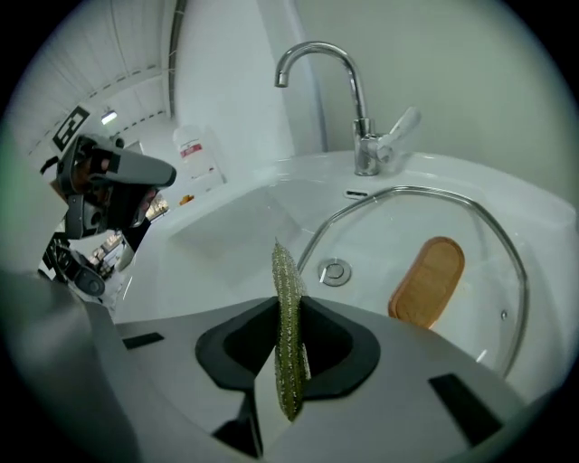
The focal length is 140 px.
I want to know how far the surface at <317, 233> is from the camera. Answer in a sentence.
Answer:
The distance between the lens and the surface at <317, 233> is 0.217 metres.
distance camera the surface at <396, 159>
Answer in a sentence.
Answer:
The surface at <396, 159> lies at roughly 0.220 metres from the camera.
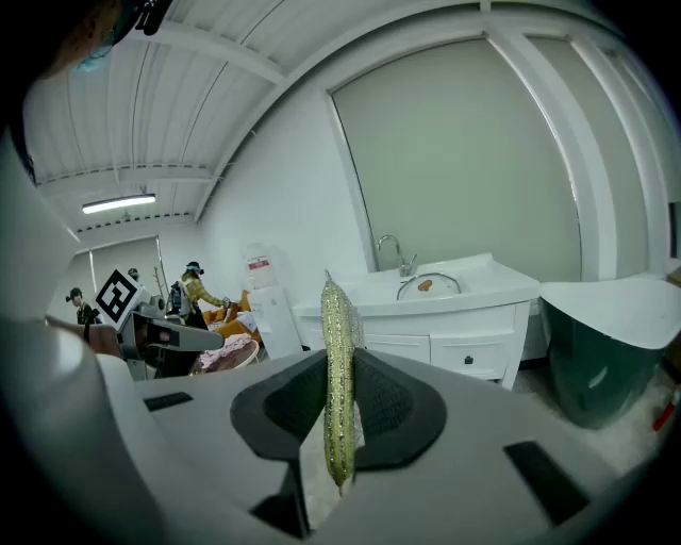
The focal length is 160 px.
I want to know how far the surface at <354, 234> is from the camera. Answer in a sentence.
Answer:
The distance between the lens and the surface at <354, 234> is 1.120 metres.
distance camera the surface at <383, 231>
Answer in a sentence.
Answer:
The surface at <383, 231> lies at roughly 1.167 metres from the camera.
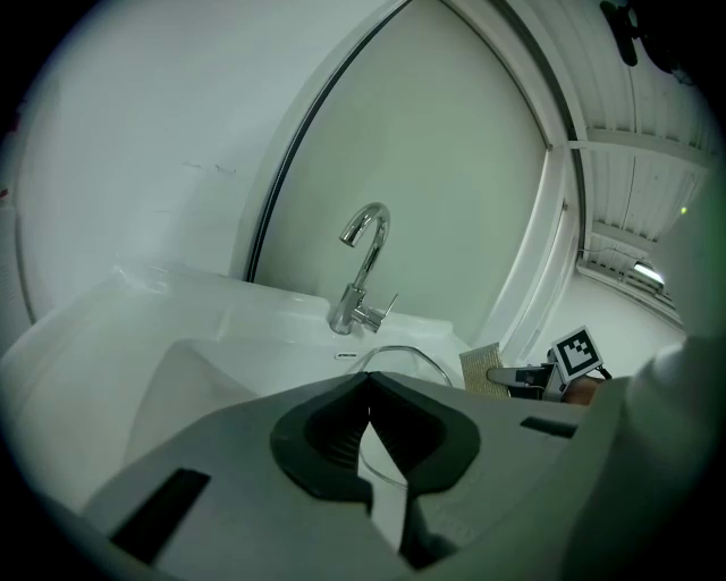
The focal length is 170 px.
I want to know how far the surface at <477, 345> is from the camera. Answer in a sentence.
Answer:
The distance between the lens and the surface at <477, 345> is 1.281 metres.
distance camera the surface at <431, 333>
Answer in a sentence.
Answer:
The surface at <431, 333> lies at roughly 0.607 metres from the camera.
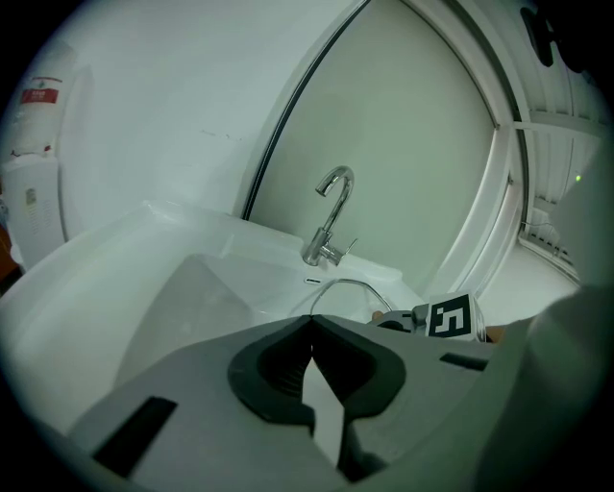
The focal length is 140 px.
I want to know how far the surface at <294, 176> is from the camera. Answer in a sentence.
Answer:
The distance between the lens and the surface at <294, 176> is 0.504 metres.
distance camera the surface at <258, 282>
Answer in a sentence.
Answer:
The surface at <258, 282> lies at roughly 0.341 metres from the camera.
